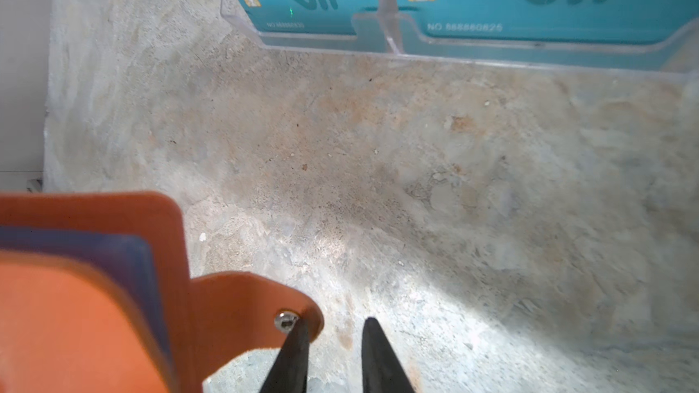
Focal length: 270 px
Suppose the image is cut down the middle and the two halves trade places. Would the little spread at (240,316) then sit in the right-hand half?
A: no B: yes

B

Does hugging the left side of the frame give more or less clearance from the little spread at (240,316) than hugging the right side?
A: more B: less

B

